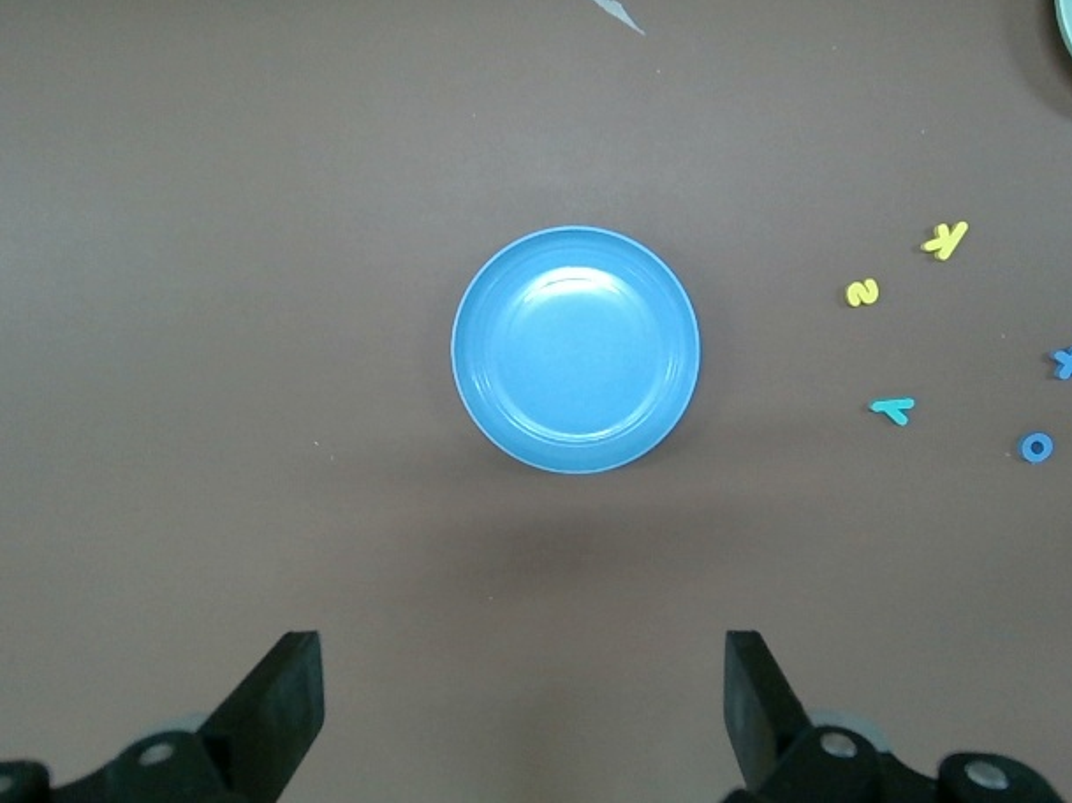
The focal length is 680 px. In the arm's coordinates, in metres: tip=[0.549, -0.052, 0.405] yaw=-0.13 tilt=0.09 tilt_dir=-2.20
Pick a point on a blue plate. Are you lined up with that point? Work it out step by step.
Blue plate: pixel (576, 351)
Where the gripper would land: (577, 382)
Offset right in the image ≈ 0.000 m
Offset up in the image ≈ 0.025 m
Image right, in the arm's axes = (cos(yaw), sin(yaw)) = (cos(-0.13), sin(-0.13)) = (0.992, -0.130)
Image up, in the arm's axes = (-sin(yaw), cos(yaw)) = (0.130, 0.992)
Move = offset right · image right + offset up · image up = 0.000 · (0.992, -0.130) + 0.025 · (0.130, 0.992) = (0.003, 0.025) m
Goal = tip + move = (0.549, -0.052) + (0.003, 0.025) = (0.552, -0.027) m
Distance to move = √(0.003² + 0.025²) = 0.025 m
Lined up (within 0.02 m)? 0.025 ≥ 0.02, so no
